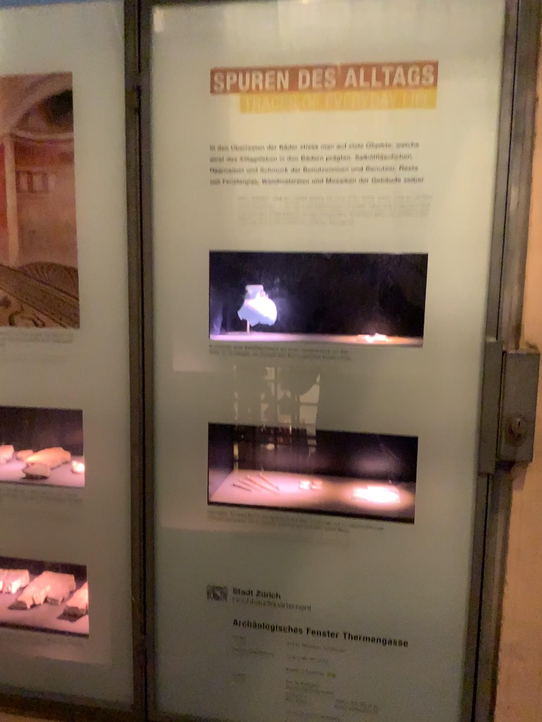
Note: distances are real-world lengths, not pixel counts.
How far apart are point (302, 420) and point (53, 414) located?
0.62 meters

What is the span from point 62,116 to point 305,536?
0.85 m

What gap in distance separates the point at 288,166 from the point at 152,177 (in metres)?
0.23

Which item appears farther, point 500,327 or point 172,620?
point 172,620

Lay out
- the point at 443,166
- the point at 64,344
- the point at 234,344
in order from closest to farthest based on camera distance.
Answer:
the point at 443,166 → the point at 234,344 → the point at 64,344

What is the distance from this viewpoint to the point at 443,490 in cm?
101

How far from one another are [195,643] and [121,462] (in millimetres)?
363

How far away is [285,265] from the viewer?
1.01 meters

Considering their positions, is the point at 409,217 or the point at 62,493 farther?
the point at 62,493

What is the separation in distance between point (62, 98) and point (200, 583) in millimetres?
901

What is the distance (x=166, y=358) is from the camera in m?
1.06

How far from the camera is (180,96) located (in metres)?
1.00

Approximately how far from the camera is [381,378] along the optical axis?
3.29 feet

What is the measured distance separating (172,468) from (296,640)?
0.38 m

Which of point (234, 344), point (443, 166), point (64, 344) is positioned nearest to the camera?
point (443, 166)

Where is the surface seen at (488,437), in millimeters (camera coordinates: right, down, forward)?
(352, 136, 970)

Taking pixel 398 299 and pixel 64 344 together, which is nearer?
pixel 398 299

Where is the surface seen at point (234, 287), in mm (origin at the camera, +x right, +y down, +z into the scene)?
(-71, -131, 1202)

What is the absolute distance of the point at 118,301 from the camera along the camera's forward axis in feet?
3.54

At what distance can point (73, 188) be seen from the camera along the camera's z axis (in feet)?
3.49

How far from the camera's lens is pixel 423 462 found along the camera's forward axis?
3.31 ft

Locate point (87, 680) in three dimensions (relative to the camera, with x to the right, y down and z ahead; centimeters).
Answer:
(-36, 64, 118)

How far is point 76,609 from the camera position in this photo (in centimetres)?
120
